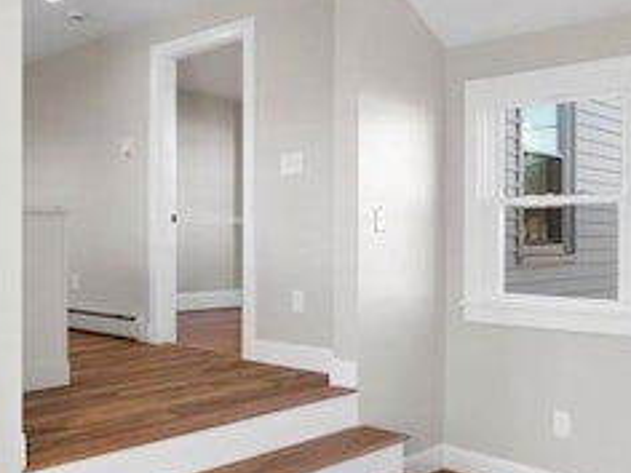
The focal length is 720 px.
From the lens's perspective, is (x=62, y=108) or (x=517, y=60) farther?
(x=62, y=108)

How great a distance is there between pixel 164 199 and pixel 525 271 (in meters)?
2.50

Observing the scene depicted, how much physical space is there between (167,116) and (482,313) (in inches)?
102

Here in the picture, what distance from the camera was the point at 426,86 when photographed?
13.5 ft

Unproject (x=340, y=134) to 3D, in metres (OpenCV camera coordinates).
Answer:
(0.10, -0.52, 3.75)

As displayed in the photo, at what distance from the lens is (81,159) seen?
5830 mm

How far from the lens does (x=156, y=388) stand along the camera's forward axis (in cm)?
369

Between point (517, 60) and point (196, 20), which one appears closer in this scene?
point (517, 60)

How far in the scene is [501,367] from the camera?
4094 millimetres

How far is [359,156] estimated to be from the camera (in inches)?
145

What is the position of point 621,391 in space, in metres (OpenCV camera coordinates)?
(1.43, 0.75, 3.72)

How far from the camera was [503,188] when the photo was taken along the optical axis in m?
4.16

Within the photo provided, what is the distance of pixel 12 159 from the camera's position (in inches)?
89.7

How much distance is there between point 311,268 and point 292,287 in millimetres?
186

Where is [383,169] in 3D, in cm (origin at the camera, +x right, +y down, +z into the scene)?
(32, -35, 384)

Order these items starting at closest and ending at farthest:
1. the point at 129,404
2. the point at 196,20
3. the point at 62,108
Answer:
the point at 129,404 → the point at 196,20 → the point at 62,108

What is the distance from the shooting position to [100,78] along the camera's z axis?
5627mm

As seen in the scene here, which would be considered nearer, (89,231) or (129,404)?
(129,404)

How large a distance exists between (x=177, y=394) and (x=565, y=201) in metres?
2.21

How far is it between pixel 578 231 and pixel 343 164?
138 centimetres

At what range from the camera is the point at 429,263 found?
4.17 metres

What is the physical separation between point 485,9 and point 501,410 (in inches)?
83.3

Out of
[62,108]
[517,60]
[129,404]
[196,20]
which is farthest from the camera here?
[62,108]
